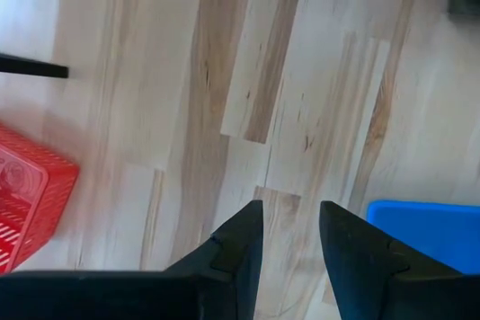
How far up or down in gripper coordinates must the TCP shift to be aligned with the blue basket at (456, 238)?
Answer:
Down 10.0 centimetres.
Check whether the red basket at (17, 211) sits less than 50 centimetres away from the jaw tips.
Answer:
Yes.
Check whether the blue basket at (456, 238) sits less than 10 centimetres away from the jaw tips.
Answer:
No.
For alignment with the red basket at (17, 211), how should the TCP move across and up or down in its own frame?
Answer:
Left 27.6 centimetres and down 9.4 centimetres.
